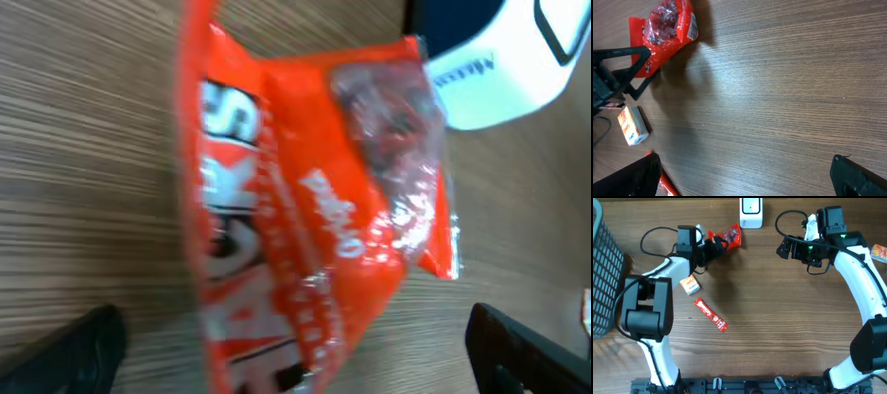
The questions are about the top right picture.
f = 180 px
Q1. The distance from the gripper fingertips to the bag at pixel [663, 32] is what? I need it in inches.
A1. 10.3 inches

